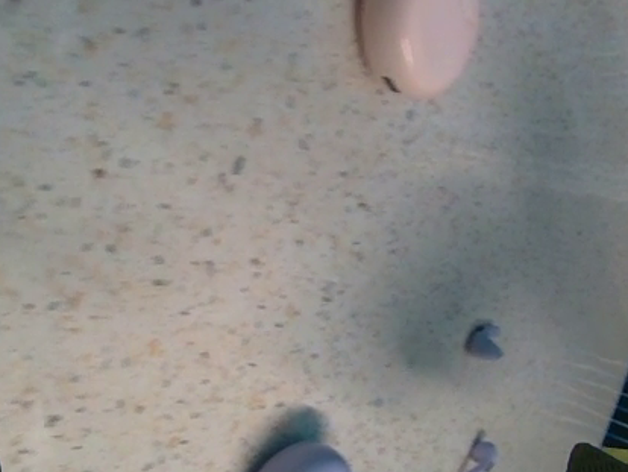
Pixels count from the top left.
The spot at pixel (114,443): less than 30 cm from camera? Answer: yes
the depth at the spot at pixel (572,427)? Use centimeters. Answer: approx. 56.1 cm
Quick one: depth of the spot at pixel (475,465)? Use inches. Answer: approx. 14.1 in
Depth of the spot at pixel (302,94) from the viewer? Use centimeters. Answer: approx. 17.1 cm
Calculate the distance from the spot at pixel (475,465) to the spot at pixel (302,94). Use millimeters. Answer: approx. 277 mm
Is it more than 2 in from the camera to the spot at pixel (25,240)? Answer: yes
